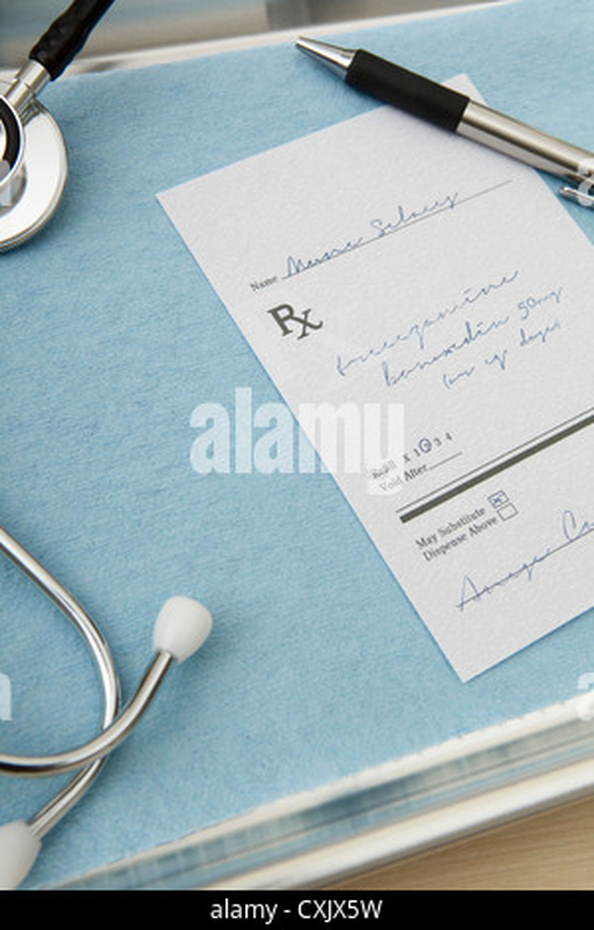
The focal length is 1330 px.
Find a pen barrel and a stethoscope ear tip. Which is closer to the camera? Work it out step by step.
Pen barrel: pixel (406, 90), depth ≈ 39.4 cm
Stethoscope ear tip: pixel (181, 628), depth ≈ 33.9 cm
Compare the depths: 33.9 < 39.4
Answer: stethoscope ear tip
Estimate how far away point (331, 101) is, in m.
0.399
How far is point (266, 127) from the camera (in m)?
0.395
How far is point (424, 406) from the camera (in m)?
0.374
